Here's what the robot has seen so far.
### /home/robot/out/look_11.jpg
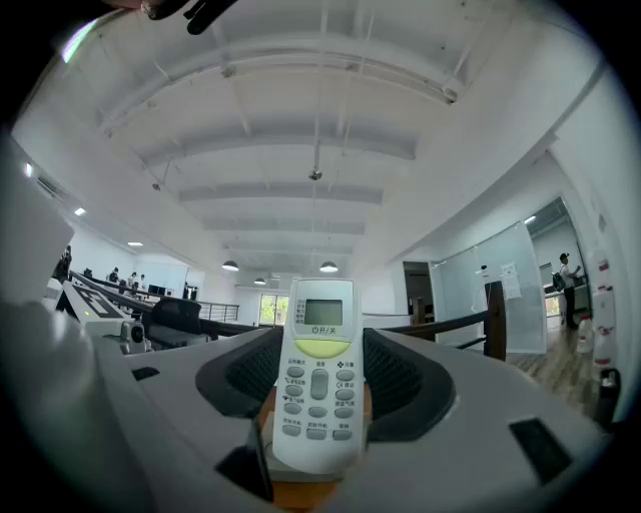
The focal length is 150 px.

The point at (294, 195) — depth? 10.7 ft
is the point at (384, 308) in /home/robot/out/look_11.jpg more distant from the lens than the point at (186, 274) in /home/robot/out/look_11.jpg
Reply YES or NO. NO
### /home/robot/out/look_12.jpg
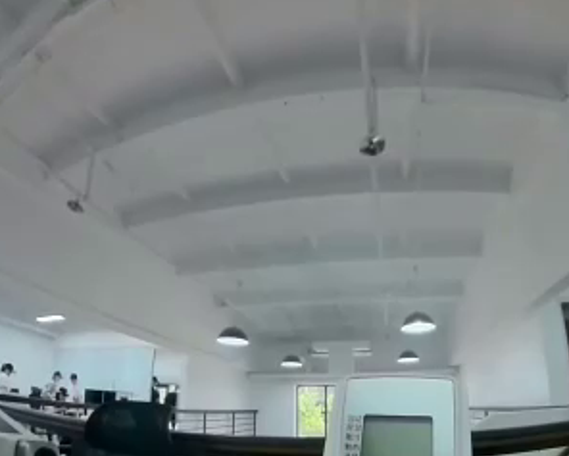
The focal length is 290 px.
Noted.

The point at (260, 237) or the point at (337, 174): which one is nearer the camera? the point at (337, 174)
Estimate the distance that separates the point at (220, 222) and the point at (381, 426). 14.3 ft
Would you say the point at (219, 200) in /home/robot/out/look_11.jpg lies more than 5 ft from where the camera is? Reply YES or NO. YES
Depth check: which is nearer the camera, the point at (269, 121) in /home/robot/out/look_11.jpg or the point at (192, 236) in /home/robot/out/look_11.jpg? the point at (269, 121) in /home/robot/out/look_11.jpg
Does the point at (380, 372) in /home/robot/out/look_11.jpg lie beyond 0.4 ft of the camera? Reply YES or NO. NO
